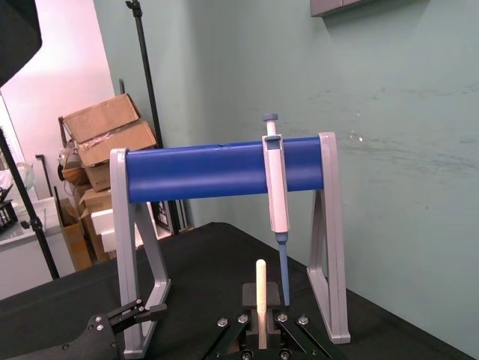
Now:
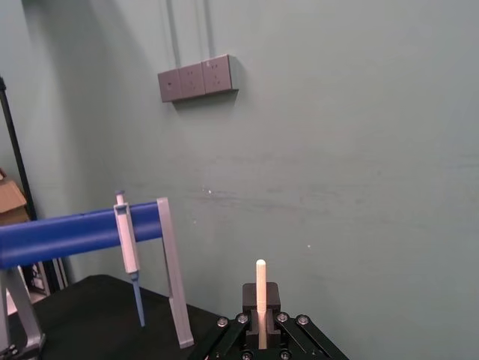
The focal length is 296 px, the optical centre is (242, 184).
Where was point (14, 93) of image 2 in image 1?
[149, 32]
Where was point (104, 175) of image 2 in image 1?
[228, 117]
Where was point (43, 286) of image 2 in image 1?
[167, 222]
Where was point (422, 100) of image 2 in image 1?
out of view
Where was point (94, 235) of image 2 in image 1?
[234, 174]
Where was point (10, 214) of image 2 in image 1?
hidden
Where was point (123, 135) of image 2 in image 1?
[253, 68]
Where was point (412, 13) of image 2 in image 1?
out of view
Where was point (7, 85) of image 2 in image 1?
[144, 25]
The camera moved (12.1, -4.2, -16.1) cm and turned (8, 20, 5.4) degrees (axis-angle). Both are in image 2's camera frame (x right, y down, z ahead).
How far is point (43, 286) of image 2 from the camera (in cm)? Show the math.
Same point in image 1: (167, 222)
Lens distortion: small
Without the rotation = (167, 222) rotated by (-8, -20, -5.4) degrees = (43, 290)
Shift in y = 290 - 286 = 4 px, too small to triangulate
Estimated depth ≈ 149.2 cm
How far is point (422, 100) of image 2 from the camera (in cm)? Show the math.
Same point in image 1: out of view, so can't triangulate
Estimated depth ≈ 57.9 cm
